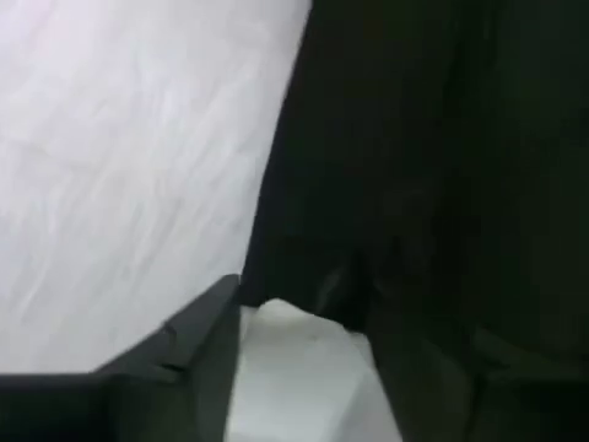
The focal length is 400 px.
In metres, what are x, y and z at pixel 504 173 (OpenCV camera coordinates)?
(0.078, -0.018, 0.154)

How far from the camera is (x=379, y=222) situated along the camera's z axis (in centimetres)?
14.6

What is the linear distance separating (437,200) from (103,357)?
13.1 centimetres

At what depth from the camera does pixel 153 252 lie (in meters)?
0.14

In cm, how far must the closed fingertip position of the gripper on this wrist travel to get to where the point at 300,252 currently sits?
3.2

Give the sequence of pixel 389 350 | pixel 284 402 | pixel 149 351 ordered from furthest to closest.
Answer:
pixel 284 402
pixel 389 350
pixel 149 351

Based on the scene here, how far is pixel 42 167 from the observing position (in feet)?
0.49

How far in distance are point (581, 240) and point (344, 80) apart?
103 millimetres

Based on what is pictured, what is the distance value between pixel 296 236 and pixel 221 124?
5.3cm

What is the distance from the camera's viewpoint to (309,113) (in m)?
0.15

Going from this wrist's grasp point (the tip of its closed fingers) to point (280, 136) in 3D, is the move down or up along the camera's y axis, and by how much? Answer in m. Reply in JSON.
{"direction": "up", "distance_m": 0.051}

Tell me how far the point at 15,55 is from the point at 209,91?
0.09 meters

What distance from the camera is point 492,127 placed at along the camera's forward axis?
0.16m

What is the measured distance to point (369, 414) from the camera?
0.13m

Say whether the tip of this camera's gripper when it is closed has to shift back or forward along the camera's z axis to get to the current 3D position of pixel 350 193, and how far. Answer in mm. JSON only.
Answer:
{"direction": "forward", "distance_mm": 38}

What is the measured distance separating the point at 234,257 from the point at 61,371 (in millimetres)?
71

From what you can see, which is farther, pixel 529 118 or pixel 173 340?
pixel 529 118

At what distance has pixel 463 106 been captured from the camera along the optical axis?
6.27 inches

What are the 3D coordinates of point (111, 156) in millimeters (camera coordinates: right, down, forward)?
(-71, -25, 150)

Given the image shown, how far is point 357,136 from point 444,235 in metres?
0.05

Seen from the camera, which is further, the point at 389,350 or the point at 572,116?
the point at 572,116

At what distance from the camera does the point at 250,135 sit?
0.500ft

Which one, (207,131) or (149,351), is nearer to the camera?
(149,351)

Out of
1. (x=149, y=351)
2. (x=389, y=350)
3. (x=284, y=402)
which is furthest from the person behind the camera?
(x=284, y=402)

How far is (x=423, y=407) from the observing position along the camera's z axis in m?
0.08

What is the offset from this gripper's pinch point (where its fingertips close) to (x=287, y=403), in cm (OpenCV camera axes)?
(-0.5, 4.0, 2.1)

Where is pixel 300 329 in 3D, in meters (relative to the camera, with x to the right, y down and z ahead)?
(0.002, 0.037, 0.136)
